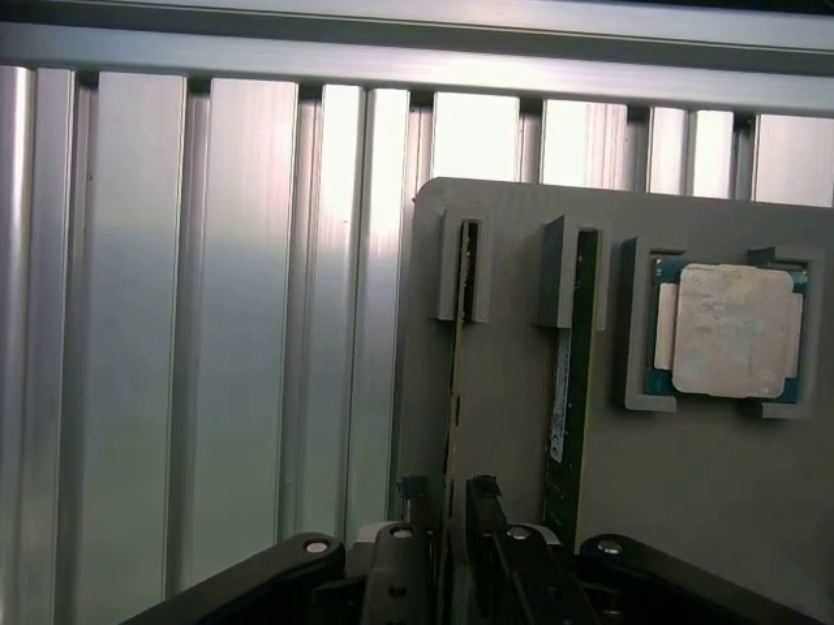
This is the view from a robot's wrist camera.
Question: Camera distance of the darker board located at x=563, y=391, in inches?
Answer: about 6.6 in

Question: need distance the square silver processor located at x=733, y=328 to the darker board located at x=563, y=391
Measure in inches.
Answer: about 2.3 in

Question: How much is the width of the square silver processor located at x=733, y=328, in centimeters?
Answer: about 4.9 cm

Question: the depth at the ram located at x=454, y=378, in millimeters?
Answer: about 160 mm

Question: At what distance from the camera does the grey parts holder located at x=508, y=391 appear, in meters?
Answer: about 0.178 m

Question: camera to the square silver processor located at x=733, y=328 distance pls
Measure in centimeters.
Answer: about 16.7 cm

